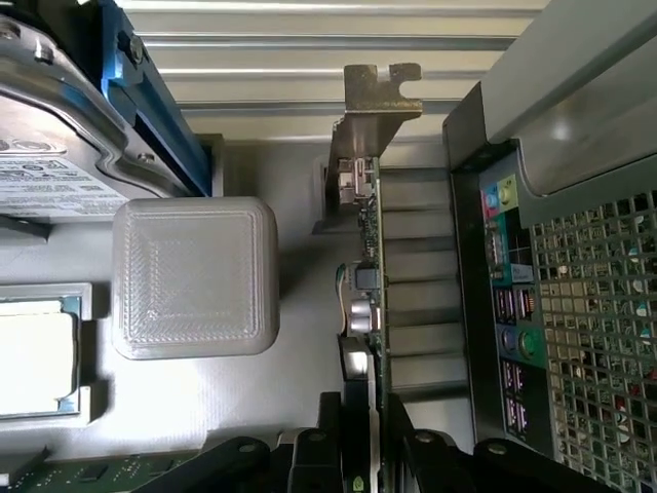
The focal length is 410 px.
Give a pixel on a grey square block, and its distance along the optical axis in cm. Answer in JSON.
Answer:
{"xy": [195, 277], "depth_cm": 7.0}

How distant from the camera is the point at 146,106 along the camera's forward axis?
0.105 meters

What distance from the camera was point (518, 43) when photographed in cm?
15.1

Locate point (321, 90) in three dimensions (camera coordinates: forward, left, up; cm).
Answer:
(23.1, 0.3, 9.2)

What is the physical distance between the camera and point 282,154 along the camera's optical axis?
223 mm

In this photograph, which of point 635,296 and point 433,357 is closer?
point 635,296

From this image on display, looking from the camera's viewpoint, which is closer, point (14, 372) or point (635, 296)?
point (635, 296)

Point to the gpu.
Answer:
(370,257)

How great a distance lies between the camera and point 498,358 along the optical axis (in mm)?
203

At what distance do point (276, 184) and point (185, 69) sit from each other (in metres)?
0.085

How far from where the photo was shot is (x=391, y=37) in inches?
9.39

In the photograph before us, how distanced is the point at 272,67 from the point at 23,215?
0.482 feet

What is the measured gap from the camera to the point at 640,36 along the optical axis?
10.2 centimetres

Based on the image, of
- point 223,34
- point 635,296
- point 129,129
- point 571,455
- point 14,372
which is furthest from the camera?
point 223,34

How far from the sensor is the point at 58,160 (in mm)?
112

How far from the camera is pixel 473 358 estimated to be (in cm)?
20.6

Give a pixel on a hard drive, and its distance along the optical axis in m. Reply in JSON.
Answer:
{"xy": [50, 154], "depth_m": 0.108}

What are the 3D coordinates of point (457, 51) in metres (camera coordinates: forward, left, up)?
(0.240, -0.078, 0.120)

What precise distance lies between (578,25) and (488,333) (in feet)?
0.456

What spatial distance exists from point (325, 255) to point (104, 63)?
0.147 m
